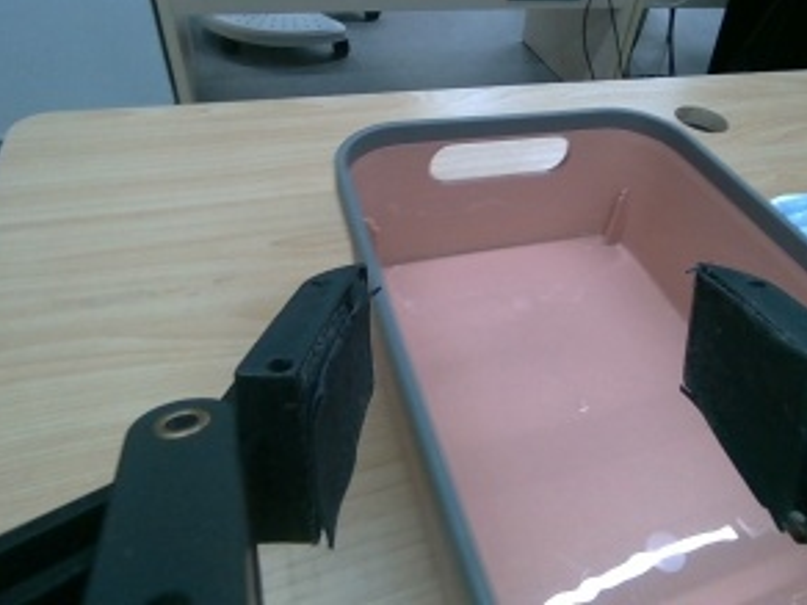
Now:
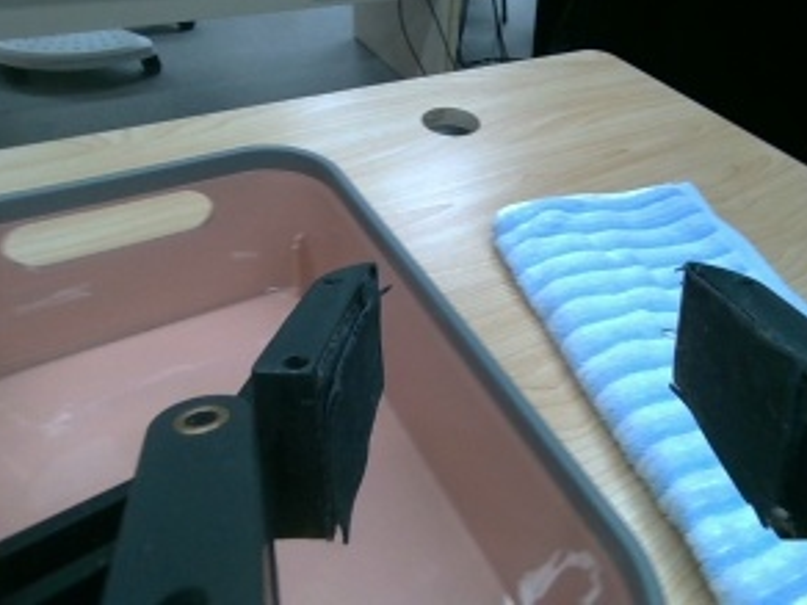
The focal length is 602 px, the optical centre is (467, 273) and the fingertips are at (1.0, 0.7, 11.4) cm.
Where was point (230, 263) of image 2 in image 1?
[560, 206]
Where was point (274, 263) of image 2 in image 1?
[592, 212]
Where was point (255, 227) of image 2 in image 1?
[591, 177]
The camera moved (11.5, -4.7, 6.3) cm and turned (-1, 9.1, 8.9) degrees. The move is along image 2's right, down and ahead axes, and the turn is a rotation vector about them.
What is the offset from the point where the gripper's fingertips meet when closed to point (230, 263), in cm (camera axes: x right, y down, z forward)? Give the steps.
Same point in image 1: (560, 206)
Lens distortion: small
Without the rotation = (560, 206) rotated by (1, -9.1, -8.9) degrees = (452, 190)
Shift in x = 452 - 230 = 222 px
Pixels from centre = 452 - 467 = -15 px
Depth = (focal length × move right - pixels from centre × move ahead) / shift = (602 × 11.5 - (-15) × 6.3) / 222 = (6923 - (-94.5)) / 222 = 7017.5 / 222 = 31.6 cm
Right of the camera = (x - centre x) × depth / focal length = (230 - 467) × 31.6 / 602 = -12.4 cm
Down from the camera = (y - centre y) × depth / focal length = (263 - 273) × 31.6 / 602 = -0.5 cm
From the fingertips = (right, down, depth) - fingertips = (-12.4, -0.5, 31.6) - (1.0, 0.7, 11.4) = (-13.4, -1.2, 20.2) cm
If I closed now, would that point be between the fingertips? no
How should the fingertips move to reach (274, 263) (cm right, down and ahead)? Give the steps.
Same point in image 1: (592, 212)
Lens distortion: small
Without the rotation = (592, 212) rotated by (1, -9.1, -8.9) degrees = (484, 192)
Shift in x = 484 - 274 = 210 px
Pixels from centre = 484 - 467 = 17 px
Depth = (focal length × move right - pixels from centre × move ahead) / shift = (602 × 11.5 - 17 × 6.3) / 210 = (6923 - 107.1) / 210 = 6815.9 / 210 = 32.5 cm
Right of the camera = (x - centre x) × depth / focal length = (274 - 467) × 32.5 / 602 = -10.4 cm
Down from the camera = (y - centre y) × depth / focal length = (263 - 273) × 32.5 / 602 = -0.5 cm
From the fingertips = (right, down, depth) - fingertips = (-10.4, -0.5, 32.5) - (1.0, 0.7, 11.4) = (-11.4, -1.2, 21.1) cm
If I closed now, would that point be between the fingertips? no
